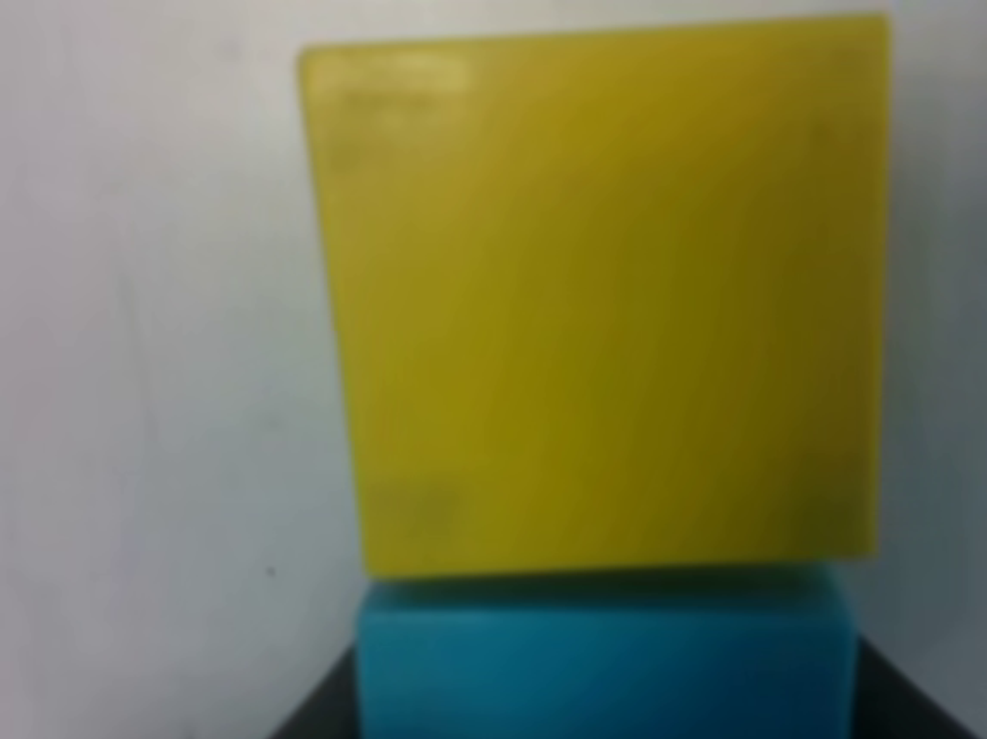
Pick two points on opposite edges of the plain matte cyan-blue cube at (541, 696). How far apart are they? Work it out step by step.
Real size ≈ 4.3 cm
Edges: (359, 696), (851, 696)
Size in the image = 851 - 359 = 492 px
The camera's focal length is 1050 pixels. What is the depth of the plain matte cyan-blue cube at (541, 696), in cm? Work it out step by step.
Depth = focal length * real size / size in the image = 1050 * 4.3 / 492 = 9.2 cm
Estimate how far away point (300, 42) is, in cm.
10.7
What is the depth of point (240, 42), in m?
0.107
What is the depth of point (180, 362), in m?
0.116
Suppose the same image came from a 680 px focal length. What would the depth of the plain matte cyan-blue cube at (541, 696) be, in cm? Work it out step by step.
Depth = focal length * real size / size in the image = 680 * 4.3 / 492 = 5.9 cm
